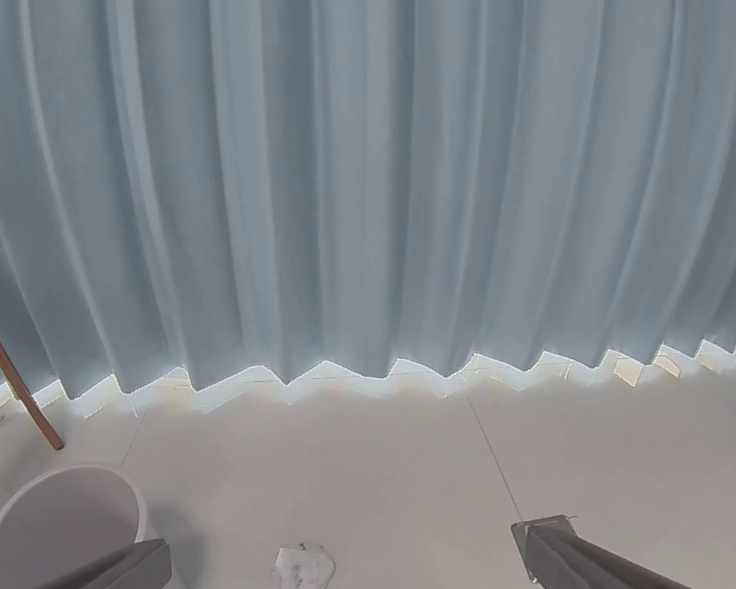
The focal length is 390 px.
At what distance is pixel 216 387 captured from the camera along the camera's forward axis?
93.6 cm

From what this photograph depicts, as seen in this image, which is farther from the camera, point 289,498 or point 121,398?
point 121,398

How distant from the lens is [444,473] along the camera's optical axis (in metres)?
0.692

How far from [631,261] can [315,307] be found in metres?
0.769

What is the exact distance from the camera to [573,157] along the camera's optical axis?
75.9cm

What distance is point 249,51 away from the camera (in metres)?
0.612

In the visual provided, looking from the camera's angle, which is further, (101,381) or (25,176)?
(101,381)

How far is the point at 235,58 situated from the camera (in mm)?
647

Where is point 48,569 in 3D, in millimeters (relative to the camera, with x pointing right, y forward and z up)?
(-456, 356, -371)

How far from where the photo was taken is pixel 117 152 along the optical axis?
2.312 feet

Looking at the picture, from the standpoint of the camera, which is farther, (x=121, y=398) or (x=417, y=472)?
(x=121, y=398)

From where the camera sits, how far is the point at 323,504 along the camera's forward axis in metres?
0.629

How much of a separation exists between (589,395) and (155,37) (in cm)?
121.1

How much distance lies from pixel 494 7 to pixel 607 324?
763 millimetres

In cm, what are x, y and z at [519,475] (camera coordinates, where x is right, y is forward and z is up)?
(30.2, 67.8, -34.6)

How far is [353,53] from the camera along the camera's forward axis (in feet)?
2.129

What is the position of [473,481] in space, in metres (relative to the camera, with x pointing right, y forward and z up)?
(0.205, 0.669, -0.350)

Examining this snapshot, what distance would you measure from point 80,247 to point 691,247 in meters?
1.411

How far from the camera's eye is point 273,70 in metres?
0.630

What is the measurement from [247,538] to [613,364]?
3.420 ft

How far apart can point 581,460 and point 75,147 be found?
1.202 metres
